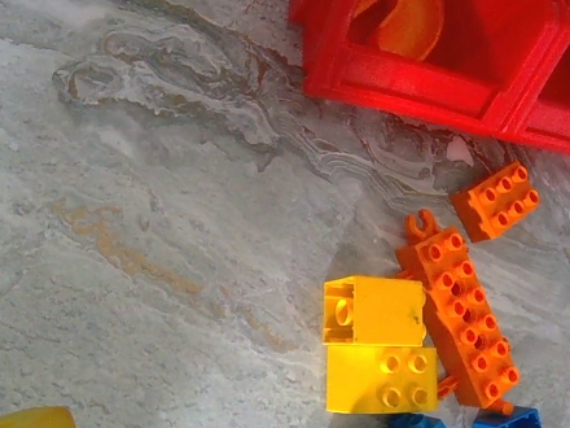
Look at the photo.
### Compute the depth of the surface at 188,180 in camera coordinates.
24 centimeters

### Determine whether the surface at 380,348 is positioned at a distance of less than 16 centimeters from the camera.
no

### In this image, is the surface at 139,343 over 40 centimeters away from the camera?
no

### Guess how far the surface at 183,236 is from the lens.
24 centimeters

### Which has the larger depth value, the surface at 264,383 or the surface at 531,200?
the surface at 531,200

